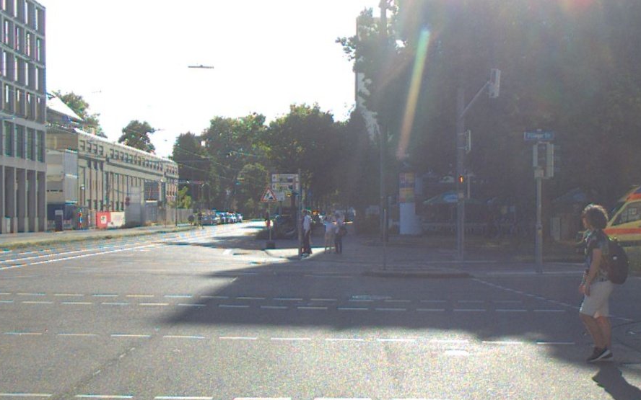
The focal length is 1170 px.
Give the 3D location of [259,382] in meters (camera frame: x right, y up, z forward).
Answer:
(-0.60, -1.71, 11.43)

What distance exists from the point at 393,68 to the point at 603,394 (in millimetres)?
44051

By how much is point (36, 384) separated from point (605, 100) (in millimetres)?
37441

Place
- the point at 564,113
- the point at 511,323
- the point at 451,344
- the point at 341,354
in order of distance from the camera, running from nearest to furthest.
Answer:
the point at 341,354, the point at 451,344, the point at 511,323, the point at 564,113

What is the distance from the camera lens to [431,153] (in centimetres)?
4959

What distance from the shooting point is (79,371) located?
12.0 m

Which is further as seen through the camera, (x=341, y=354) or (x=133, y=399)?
(x=341, y=354)

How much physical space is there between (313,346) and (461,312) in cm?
594

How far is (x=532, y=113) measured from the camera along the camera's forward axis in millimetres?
47121

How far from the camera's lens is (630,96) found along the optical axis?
1777 inches

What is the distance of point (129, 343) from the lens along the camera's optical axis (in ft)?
48.5

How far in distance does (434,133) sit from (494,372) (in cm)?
4009

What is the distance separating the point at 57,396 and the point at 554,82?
130 ft

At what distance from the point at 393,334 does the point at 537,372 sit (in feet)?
13.4

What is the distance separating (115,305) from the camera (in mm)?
20636

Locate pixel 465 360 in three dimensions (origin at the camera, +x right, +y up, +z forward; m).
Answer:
(1.67, -1.77, 13.29)

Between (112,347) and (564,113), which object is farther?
(564,113)

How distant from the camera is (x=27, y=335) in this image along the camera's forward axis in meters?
15.5

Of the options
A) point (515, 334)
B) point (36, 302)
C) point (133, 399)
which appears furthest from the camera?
point (36, 302)

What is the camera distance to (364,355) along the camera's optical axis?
45.2ft

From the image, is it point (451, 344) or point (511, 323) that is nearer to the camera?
point (451, 344)

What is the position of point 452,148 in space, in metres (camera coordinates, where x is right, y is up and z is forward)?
(5.59, 2.05, 48.96)

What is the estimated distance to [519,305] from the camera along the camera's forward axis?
70.0 feet
